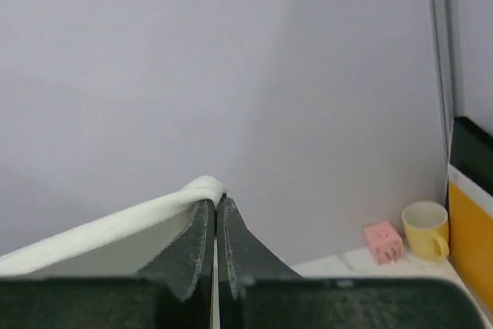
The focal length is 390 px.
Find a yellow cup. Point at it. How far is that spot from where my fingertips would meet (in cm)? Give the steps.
Where the fingertips would meet: at (217, 206), depth: about 14.9 cm
Yellow cup: at (426, 225), depth: about 76.9 cm
Ahead = object depth - fingertip depth = 76.9 - 14.9 = 62.0 cm
Right of the fingertips: about 41.3 cm
Down from the fingertips: about 12.7 cm
Distance = sqrt(ahead^2 + right^2 + down^2) = sqrt(62.0^2 + 41.3^2 + 12.7^2) = 75.6 cm
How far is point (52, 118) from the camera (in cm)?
72.3
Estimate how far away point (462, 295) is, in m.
0.033
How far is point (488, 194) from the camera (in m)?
0.590
